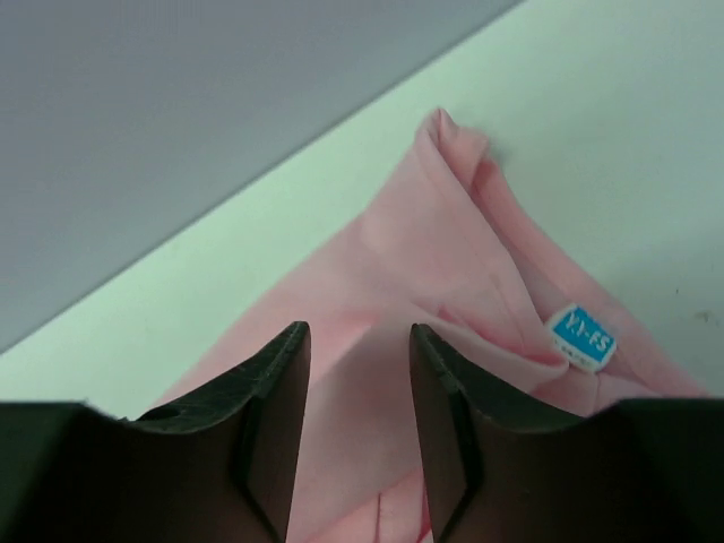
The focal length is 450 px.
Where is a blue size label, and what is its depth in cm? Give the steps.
Location: (582, 338)
Edges: (554, 315), (605, 362)
Span in pixels = sqrt((605 - 554)^2 + (362 - 315)^2) = 69 px
Actual span: about 2.4 cm
Distance from the camera = focal length * actual span / span in pixels = 450 * 2.4 / 69 = 15.7 cm
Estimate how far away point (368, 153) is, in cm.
23.3
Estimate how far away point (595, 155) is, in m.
0.19
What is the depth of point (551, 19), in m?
0.21
